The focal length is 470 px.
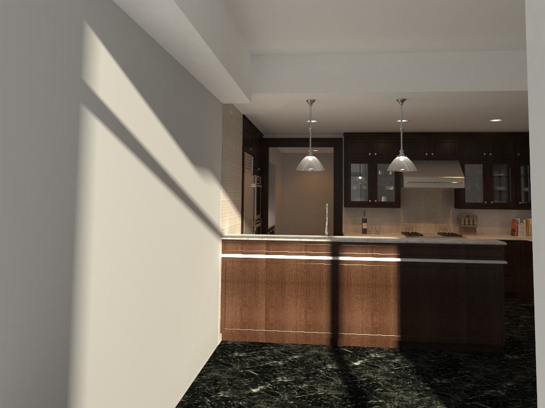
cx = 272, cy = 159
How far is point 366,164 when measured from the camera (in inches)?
308

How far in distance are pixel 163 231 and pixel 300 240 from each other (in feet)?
6.67

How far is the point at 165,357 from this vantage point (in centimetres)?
316

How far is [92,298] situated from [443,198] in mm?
6870

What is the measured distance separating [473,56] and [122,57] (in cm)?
365

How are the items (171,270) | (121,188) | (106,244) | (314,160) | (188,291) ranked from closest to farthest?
(106,244)
(121,188)
(171,270)
(188,291)
(314,160)

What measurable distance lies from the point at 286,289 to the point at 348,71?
2.34m

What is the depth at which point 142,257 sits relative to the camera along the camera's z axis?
2.74m

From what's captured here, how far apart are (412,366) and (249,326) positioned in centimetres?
162

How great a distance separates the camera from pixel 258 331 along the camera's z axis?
190 inches

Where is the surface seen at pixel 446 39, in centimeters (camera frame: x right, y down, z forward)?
(162, -112, 439)

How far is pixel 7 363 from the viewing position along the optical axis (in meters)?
1.56

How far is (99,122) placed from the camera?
2208mm

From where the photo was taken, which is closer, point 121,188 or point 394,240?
point 121,188

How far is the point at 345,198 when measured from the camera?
25.6 feet

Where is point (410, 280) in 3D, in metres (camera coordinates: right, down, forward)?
(1.38, 1.22, 4.71)

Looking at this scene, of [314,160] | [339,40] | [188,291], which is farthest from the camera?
[314,160]

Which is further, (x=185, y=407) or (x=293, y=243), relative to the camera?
(x=293, y=243)

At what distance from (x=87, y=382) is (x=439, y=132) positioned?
22.3ft

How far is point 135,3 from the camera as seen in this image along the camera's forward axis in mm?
2374

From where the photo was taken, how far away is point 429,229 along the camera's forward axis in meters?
7.91

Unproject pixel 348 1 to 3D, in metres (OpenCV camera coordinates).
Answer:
(0.58, -1.20, 3.55)

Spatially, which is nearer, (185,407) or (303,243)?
(185,407)
